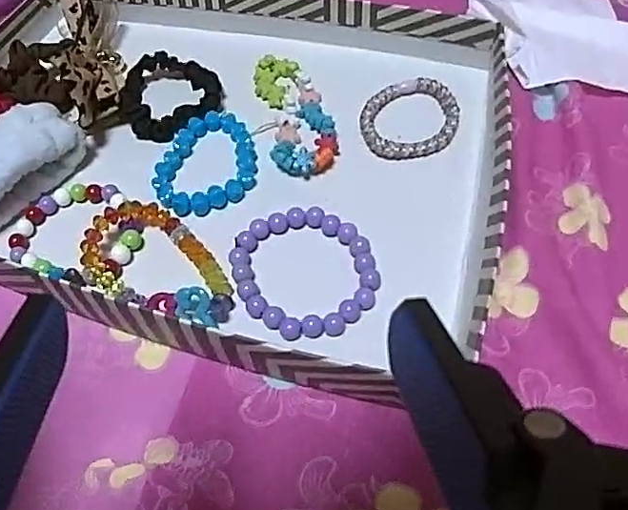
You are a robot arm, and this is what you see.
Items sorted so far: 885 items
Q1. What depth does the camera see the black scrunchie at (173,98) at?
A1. 34.2 centimetres

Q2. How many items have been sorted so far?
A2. So far, 885 items have been sorted.

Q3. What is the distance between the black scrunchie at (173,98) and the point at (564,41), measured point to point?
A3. 25.9 centimetres

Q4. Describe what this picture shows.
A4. A shallow box with striped edges holds colorful beaded bracelets and hair ties on a pink floral cloth, with two dark gripper jaws in front.

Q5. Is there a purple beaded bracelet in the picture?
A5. Yes, there is a purple beaded bracelet.

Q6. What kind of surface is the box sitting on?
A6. A pink floral cloth

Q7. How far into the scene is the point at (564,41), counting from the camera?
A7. 34.3 centimetres

